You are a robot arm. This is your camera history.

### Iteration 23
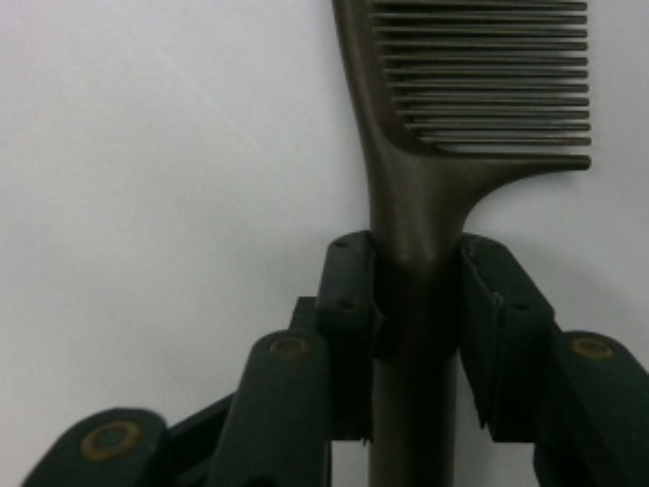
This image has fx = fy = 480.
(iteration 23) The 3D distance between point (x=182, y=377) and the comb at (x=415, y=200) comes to eight centimetres.

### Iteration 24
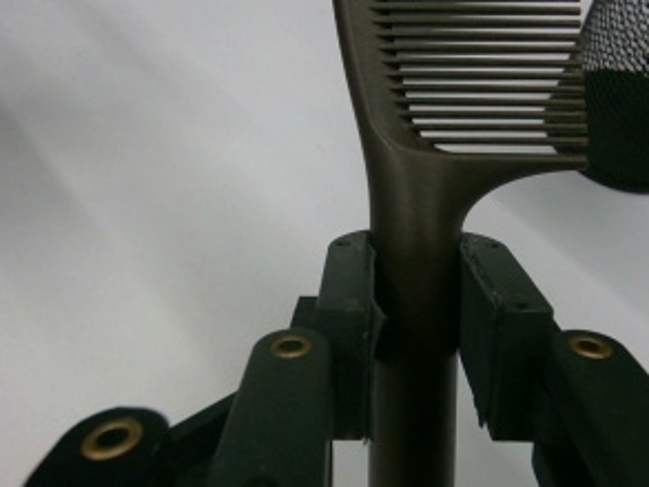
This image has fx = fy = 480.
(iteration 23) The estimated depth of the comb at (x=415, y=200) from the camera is eight centimetres.
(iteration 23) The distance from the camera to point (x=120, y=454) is five centimetres.
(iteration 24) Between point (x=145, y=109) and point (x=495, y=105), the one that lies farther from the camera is point (x=145, y=109).
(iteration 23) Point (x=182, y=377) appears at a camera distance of twelve centimetres.
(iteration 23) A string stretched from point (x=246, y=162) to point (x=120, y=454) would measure seven centimetres.
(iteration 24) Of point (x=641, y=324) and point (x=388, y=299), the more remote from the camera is point (x=641, y=324).
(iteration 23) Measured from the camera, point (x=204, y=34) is eleven centimetres away.
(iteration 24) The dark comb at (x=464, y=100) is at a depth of eight centimetres.
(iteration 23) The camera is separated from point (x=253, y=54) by eleven centimetres.
